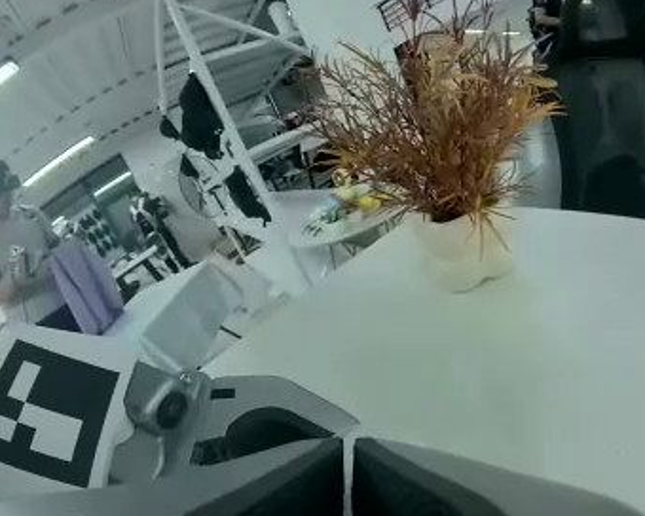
real distance the spot at column 129, row 181 to the spot at column 560, row 120	5.129 meters
closest to lens, the spot at column 129, row 147 or the spot at column 596, row 446	the spot at column 596, row 446
the spot at column 129, row 181 camera range	4.115 meters
